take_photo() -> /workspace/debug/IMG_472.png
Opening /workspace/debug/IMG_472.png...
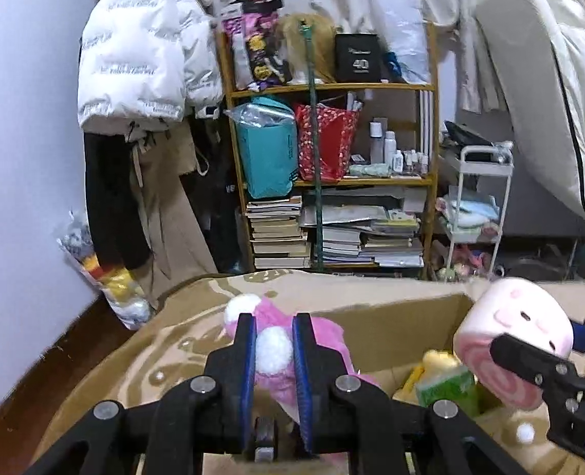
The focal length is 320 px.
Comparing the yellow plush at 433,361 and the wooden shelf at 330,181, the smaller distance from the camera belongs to the yellow plush.
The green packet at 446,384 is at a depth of 0.227 m.
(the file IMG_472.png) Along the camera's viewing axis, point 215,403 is 0.075 m out.
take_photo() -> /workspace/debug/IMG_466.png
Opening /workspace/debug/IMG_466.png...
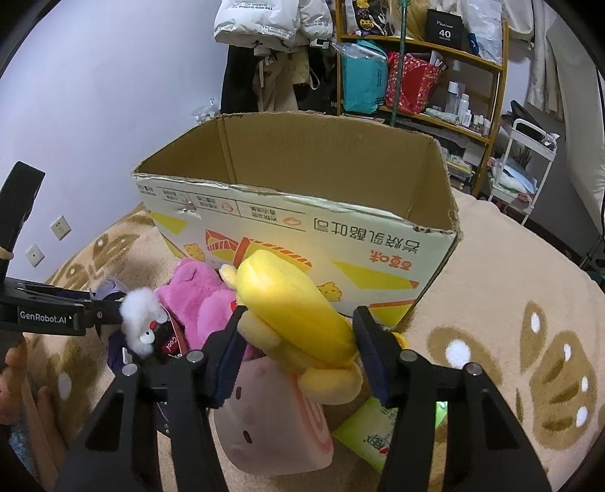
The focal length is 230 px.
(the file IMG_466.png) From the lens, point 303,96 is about 0.924 m away.
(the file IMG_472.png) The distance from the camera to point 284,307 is 0.498 m.
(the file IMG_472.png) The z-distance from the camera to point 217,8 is 0.962 m.
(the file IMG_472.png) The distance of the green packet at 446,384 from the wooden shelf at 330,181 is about 0.882 m.
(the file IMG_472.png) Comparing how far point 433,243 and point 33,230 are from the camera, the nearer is point 33,230.
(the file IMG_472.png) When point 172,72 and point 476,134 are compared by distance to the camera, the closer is point 172,72.
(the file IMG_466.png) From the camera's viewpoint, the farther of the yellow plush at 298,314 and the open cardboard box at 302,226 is the open cardboard box.
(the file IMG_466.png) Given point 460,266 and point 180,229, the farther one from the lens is point 460,266.
